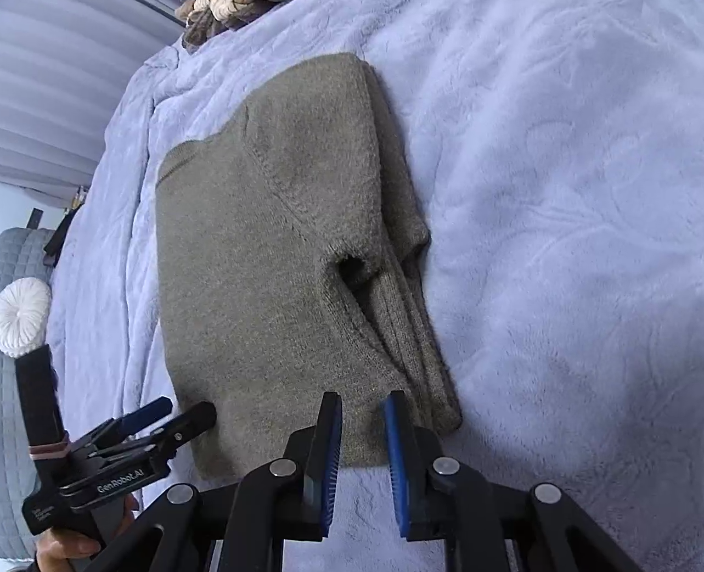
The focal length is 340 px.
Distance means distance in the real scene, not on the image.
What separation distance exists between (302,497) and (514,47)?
214 mm

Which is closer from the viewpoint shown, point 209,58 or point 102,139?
point 209,58

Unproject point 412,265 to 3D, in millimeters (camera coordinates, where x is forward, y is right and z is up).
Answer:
(160, 29, 10)

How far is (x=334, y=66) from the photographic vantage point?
0.197 meters

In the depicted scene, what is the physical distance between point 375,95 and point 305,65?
2.88 inches

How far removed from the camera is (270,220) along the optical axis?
0.194 meters

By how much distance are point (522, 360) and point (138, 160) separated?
73.9 cm

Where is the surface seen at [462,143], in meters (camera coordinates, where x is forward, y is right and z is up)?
(0.153, 0.055, 0.073)

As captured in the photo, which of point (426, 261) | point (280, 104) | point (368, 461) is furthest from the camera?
point (280, 104)

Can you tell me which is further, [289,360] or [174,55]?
[174,55]

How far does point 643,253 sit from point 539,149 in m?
0.064

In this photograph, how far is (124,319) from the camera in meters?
0.424

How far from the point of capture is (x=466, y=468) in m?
0.072

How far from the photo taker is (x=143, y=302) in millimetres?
365

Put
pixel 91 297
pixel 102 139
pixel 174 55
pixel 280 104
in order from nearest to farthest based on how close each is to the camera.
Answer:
pixel 280 104 < pixel 91 297 < pixel 174 55 < pixel 102 139

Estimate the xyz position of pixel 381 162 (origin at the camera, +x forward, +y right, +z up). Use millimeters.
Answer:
(173, 15, 67)

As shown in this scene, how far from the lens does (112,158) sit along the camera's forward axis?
0.786 m

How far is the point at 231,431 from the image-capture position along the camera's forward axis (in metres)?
0.185

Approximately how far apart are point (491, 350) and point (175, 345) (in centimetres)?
21.3

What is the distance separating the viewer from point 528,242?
0.125 meters

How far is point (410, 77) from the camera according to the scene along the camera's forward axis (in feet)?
0.604

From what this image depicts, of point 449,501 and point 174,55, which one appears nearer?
point 449,501

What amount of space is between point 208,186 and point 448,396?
0.233 metres
